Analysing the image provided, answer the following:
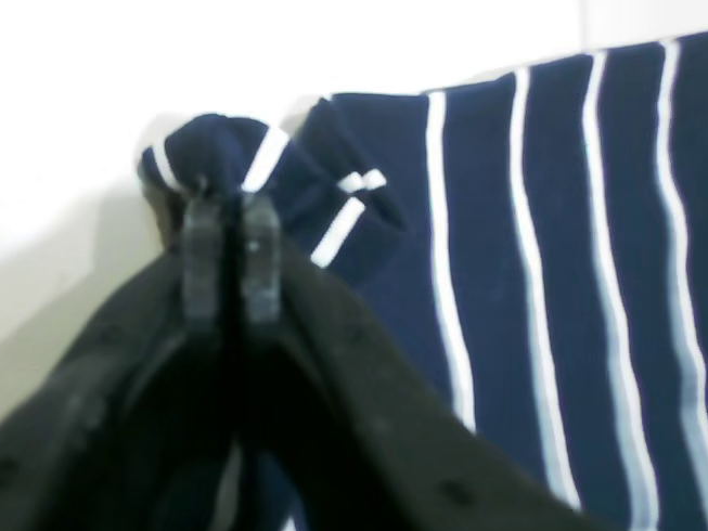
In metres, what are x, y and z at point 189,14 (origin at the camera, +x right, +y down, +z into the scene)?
(-0.038, -0.059, 0.134)

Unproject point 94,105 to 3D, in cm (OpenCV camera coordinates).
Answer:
(-5.6, -3.5, 12.1)

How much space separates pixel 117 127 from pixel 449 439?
0.319 feet

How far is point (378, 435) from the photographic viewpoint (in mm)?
66

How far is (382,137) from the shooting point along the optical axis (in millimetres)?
160

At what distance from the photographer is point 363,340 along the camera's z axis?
83mm

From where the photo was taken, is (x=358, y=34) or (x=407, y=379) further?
(x=358, y=34)

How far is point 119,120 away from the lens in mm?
124

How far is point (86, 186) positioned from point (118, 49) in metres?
0.032

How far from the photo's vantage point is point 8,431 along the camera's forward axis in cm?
6.2

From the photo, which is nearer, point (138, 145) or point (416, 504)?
point (416, 504)

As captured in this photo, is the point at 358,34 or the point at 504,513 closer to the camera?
the point at 504,513

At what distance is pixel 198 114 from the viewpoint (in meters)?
0.134

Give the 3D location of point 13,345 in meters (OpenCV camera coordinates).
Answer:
(-0.070, 0.016, 0.110)

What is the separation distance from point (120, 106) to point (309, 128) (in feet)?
0.152

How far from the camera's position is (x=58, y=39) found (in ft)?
0.387

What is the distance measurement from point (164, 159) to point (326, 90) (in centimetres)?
4.8

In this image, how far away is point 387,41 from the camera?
0.163 metres

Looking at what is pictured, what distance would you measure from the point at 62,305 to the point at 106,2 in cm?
6.8

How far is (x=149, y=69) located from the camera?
0.128m

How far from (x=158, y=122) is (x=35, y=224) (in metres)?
0.036
